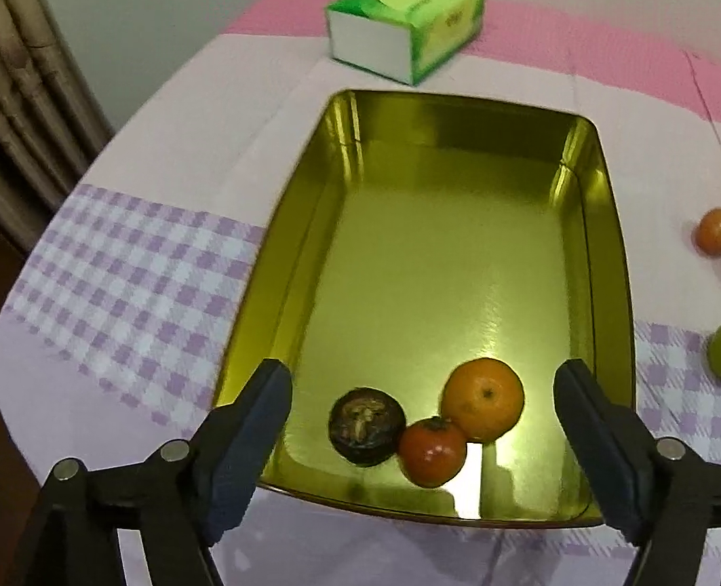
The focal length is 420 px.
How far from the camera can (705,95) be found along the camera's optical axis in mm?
298

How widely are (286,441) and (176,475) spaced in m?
0.141

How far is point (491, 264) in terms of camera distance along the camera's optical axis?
0.778ft

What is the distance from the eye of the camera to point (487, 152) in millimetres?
275

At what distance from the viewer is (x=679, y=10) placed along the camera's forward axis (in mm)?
299

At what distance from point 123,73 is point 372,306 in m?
0.922

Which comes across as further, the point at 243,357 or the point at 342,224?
the point at 342,224

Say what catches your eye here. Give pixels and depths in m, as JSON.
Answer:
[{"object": "gold tray", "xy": [352, 172], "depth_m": 0.282}, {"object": "red fruit", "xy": [431, 451], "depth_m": 0.167}, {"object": "gold tin", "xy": [613, 227], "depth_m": 0.187}, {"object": "dark fruit", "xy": [367, 426], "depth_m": 0.182}, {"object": "green tissue pack", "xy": [405, 23], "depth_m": 0.279}]

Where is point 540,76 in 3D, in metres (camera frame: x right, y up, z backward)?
(0.163, 0.200, -0.325)

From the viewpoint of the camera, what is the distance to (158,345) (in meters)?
0.238

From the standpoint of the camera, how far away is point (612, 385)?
6.64 inches

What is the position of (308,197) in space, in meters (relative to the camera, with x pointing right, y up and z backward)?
(-0.032, 0.057, -0.247)

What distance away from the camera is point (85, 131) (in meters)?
0.880

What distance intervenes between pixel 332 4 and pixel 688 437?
1.393 feet

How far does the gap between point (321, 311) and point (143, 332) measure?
4.73 inches

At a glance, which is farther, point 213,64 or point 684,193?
point 213,64

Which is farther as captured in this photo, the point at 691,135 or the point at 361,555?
the point at 691,135

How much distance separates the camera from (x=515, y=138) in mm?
256
